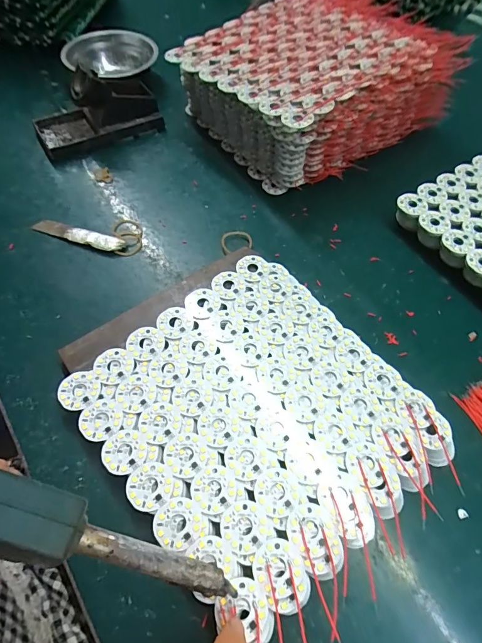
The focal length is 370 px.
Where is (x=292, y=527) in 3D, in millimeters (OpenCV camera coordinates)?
(34, 137, 245)

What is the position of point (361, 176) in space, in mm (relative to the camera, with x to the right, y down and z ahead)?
(145, -173, 447)

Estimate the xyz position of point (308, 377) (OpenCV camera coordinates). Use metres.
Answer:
(0.055, 0.046, 0.302)

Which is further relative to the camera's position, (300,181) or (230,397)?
(300,181)

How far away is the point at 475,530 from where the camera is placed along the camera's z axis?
0.870 feet

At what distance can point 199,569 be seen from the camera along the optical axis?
196 millimetres

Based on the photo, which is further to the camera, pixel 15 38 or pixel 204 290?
pixel 15 38

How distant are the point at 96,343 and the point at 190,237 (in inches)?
6.08

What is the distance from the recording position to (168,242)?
1.300 feet

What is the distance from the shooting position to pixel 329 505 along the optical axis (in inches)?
9.97

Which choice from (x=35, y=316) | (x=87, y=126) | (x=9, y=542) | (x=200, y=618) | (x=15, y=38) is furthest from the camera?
(x=15, y=38)

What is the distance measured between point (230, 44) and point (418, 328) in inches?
15.45

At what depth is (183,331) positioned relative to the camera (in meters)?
0.32

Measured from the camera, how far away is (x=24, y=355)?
0.32 meters

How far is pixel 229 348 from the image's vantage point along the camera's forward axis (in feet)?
1.03

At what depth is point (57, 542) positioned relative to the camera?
16.2 cm

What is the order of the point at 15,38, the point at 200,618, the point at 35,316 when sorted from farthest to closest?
the point at 15,38 → the point at 35,316 → the point at 200,618

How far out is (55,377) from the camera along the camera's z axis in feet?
1.03

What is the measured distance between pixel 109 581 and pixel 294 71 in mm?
490

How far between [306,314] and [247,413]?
0.343 feet

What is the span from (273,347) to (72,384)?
16.4 centimetres

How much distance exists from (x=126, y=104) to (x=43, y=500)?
1.501 feet

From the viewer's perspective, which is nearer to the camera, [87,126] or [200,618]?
[200,618]
